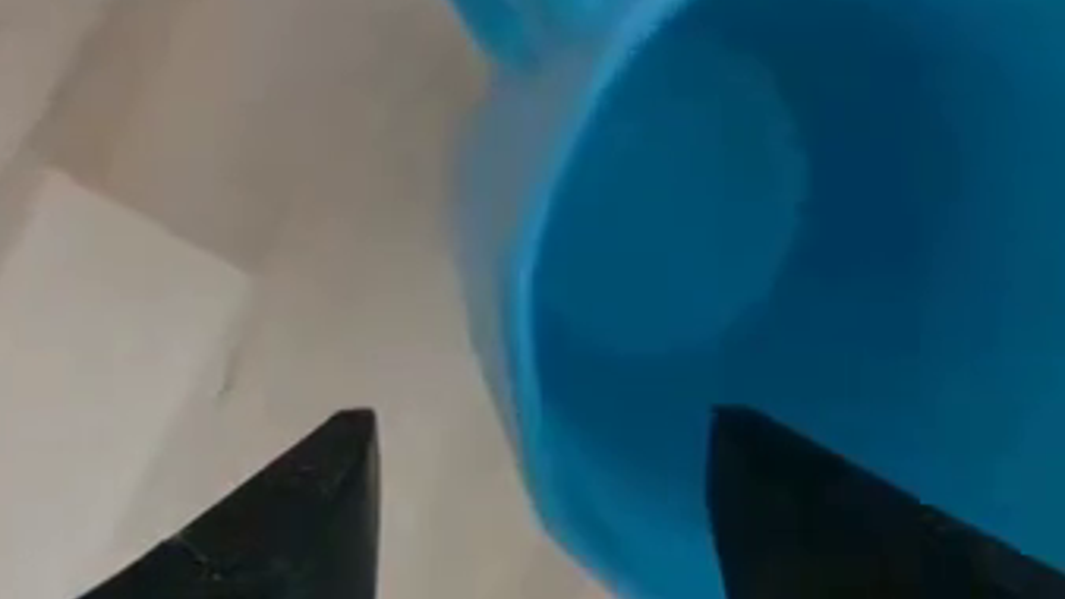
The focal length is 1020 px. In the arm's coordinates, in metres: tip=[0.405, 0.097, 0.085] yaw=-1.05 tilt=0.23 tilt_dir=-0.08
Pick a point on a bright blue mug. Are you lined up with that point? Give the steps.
Bright blue mug: at (868, 174)
Going straight down, the gripper lands at: (447, 286)
Error right in the image ≈ 0.070 m
Error up in the image ≈ 0.023 m
Image right, in the arm's axes = (cos(yaw), sin(yaw)) = (cos(-1.05), sin(-1.05)) = (0.498, -0.867)
Image up, in the arm's axes = (-sin(yaw), cos(yaw)) = (0.867, 0.498)
Move = error right × image right + error up × image up = 0.070 × (0.498, -0.867) + 0.023 × (0.867, 0.498) = (0.055, -0.049) m
New position = tip + move = (0.405, 0.097) + (0.055, -0.049) = (0.460, 0.048) m
Distance to move = √(0.055² + (-0.049)²) = 0.074 m
Lined up (within 0.02 m)? 0.074 ≥ 0.02, so no
